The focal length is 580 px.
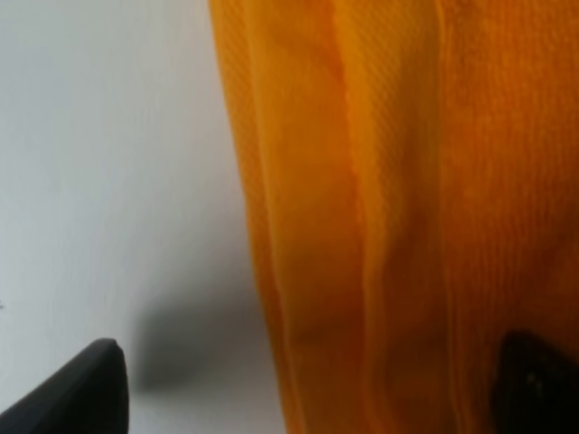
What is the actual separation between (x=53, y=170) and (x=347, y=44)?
65mm

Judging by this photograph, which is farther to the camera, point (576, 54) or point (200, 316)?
point (200, 316)

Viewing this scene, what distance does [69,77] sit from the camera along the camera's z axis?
0.117 m

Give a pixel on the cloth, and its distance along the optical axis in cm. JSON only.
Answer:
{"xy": [380, 225], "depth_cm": 11.0}

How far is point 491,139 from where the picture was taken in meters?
0.107

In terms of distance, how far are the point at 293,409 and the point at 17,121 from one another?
83mm

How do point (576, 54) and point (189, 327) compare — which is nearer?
point (576, 54)

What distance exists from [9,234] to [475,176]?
0.095 metres

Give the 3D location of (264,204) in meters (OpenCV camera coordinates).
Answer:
(-0.005, -0.003, 0.117)

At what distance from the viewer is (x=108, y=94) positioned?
11.8 centimetres

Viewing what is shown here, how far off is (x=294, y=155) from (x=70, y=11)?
0.053 metres

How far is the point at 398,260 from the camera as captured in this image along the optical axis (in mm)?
111

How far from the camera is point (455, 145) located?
10.8 cm

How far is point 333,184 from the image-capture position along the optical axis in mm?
112

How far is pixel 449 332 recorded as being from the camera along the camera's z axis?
0.115 m

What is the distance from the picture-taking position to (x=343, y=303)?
11.6 centimetres

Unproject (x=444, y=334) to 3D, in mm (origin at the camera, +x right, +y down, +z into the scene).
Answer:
(30, 23, 115)
